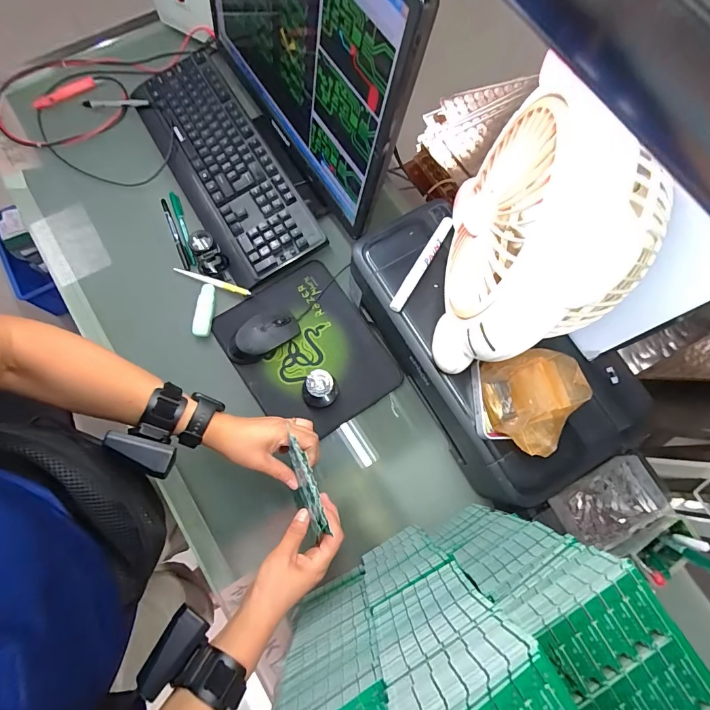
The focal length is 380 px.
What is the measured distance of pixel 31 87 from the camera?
0.712 meters

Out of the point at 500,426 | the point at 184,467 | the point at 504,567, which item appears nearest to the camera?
the point at 504,567

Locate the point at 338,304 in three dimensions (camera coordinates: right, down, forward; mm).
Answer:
(-28, -81, 630)

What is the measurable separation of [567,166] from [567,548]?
11.63 inches

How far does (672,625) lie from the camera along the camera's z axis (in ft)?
0.788

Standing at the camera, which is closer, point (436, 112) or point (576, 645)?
point (576, 645)

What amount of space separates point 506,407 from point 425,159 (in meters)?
1.056

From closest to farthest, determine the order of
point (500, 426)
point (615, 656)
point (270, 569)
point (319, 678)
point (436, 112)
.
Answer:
point (615, 656) → point (319, 678) → point (270, 569) → point (500, 426) → point (436, 112)

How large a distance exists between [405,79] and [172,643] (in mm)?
578

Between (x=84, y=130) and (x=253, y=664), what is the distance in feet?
2.917

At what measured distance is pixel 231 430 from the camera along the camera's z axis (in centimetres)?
42.8

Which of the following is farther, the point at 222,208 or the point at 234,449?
the point at 222,208

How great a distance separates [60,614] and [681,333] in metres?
1.485

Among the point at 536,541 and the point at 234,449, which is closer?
the point at 536,541

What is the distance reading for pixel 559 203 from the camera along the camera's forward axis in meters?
0.290

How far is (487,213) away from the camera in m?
0.362

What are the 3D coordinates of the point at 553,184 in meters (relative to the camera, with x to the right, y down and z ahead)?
(0.148, -0.127, 0.295)

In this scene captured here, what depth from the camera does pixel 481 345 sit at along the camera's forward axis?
35.4 cm

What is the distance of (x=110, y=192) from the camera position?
67.7 centimetres

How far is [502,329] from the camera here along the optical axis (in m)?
0.333

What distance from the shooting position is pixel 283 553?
40.0cm

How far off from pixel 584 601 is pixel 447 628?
90mm

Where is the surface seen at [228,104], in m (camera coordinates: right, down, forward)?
(-0.225, -0.441, 0.685)
